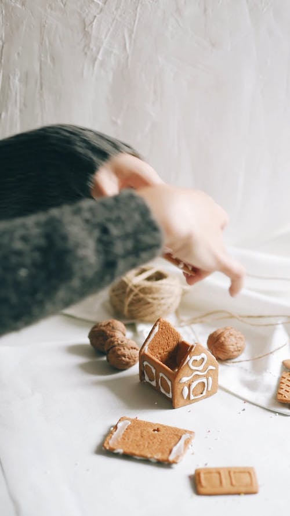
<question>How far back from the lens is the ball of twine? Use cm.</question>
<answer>97.3</answer>
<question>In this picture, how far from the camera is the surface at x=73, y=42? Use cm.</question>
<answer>97.0</answer>
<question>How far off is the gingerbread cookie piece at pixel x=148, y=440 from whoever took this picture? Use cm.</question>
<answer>74.6</answer>
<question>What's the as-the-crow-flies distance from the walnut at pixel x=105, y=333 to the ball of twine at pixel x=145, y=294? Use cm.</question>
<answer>9.2</answer>
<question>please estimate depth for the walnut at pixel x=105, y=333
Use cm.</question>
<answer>90.0</answer>
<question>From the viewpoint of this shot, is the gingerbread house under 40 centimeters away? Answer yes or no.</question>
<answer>No.</answer>
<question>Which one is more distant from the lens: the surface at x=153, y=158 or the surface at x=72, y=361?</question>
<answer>surface at x=153, y=158</answer>
